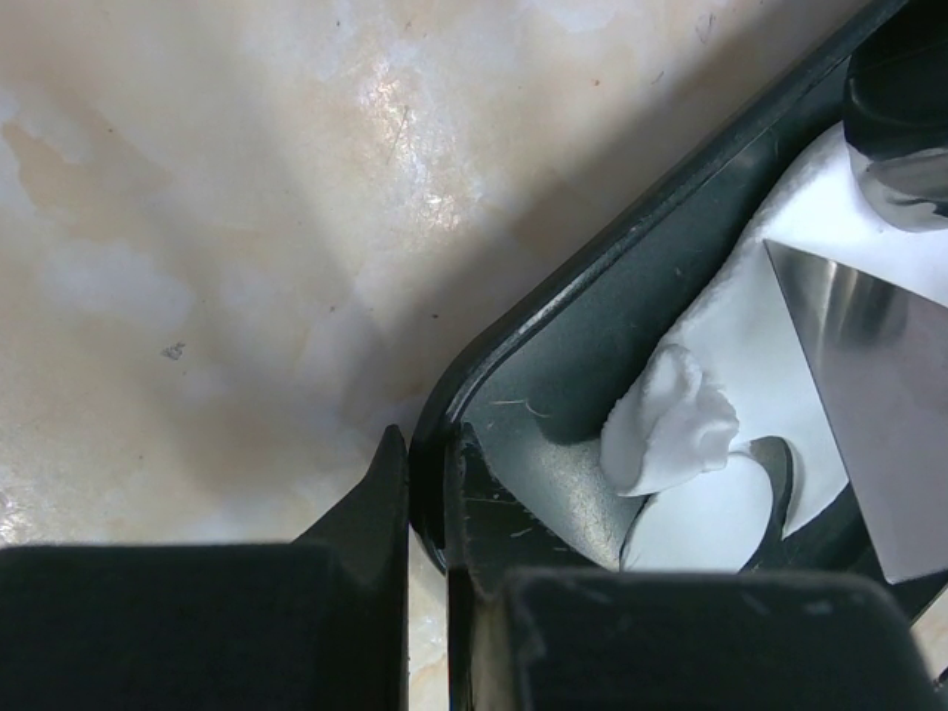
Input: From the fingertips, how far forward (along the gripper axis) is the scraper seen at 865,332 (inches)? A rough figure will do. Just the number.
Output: 2
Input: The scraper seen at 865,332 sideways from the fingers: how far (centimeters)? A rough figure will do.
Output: 13 to the right
